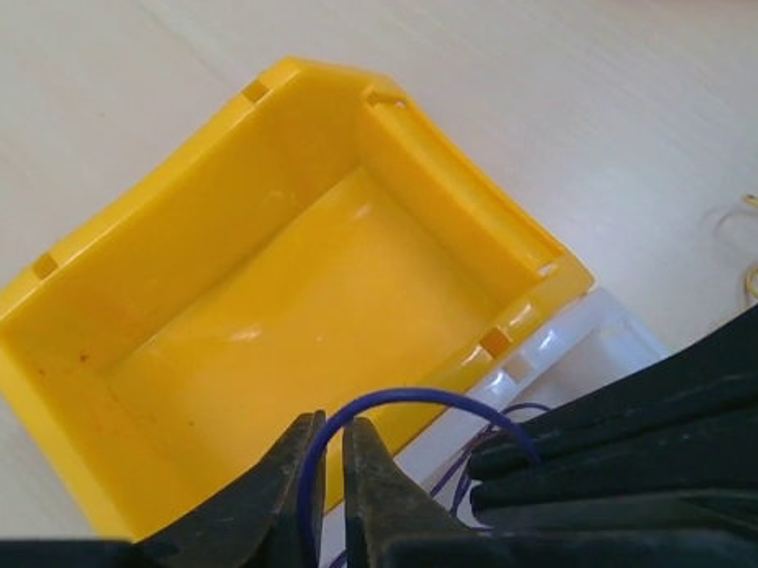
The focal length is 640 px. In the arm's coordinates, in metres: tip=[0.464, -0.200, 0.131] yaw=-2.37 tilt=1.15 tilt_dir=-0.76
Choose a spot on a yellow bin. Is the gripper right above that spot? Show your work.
Yellow bin: pixel (315, 256)
Spot straight below the gripper: (372, 468)
Error right in the image ≈ -0.022 m
Error up in the image ≈ 0.089 m
Image right, in the arm's axes = (cos(yaw), sin(yaw)) = (cos(-2.37), sin(-2.37)) = (-0.717, -0.697)
Image up, in the arm's axes = (-sin(yaw), cos(yaw)) = (0.697, -0.717)
Move = error right × image right + error up × image up = -0.022 × (-0.717, -0.697) + 0.089 × (0.697, -0.717) = (0.078, -0.048) m
New position = tip + move = (0.464, -0.200) + (0.078, -0.048) = (0.542, -0.248) m
Length of the move = √(0.078² + (-0.048)²) = 0.092 m
Lined up (within 0.02 m)? 0.092 ≥ 0.02, so no
